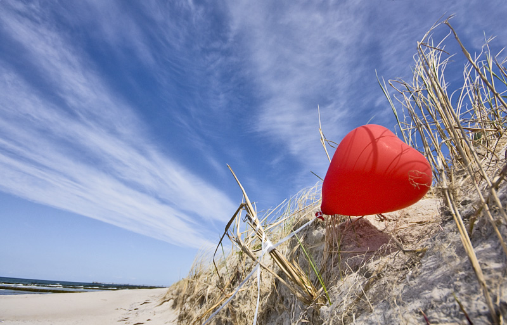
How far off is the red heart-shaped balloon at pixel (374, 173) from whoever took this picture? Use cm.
~73.8 cm
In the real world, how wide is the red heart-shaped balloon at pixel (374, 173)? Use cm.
~25.0 cm
